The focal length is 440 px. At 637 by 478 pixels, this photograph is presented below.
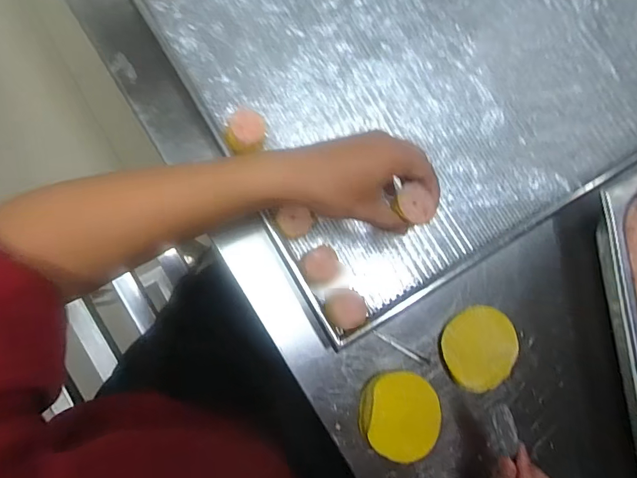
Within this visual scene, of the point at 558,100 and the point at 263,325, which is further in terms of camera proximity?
the point at 558,100

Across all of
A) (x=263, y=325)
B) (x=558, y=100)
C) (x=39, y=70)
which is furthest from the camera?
(x=39, y=70)

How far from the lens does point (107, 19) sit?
1.481ft

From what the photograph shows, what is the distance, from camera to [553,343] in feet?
1.559

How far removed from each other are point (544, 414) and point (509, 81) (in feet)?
1.197

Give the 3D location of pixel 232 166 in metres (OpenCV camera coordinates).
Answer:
(-0.067, -0.056, 0.340)

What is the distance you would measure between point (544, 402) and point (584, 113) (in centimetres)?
32.2

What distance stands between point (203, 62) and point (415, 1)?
23.7 cm

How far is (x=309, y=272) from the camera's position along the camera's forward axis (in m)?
0.420

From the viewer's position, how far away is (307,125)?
0.460m

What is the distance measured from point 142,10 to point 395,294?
0.377 metres

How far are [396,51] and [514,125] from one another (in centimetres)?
15.2

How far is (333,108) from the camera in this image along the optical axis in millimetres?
464

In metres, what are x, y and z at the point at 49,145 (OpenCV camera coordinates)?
(-1.007, -0.350, 1.631)

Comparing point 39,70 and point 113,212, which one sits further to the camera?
point 39,70

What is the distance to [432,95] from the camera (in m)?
0.471

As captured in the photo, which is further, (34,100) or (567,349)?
(34,100)

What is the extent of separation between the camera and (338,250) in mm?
454

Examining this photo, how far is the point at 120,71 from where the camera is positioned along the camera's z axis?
0.444 m

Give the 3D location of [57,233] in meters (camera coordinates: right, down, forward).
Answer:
(-0.178, -0.003, 0.298)

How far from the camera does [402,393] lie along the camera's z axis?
0.425 meters

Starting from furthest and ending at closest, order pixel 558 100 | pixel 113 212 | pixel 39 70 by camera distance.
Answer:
pixel 39 70
pixel 558 100
pixel 113 212

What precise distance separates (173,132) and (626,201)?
45.0cm
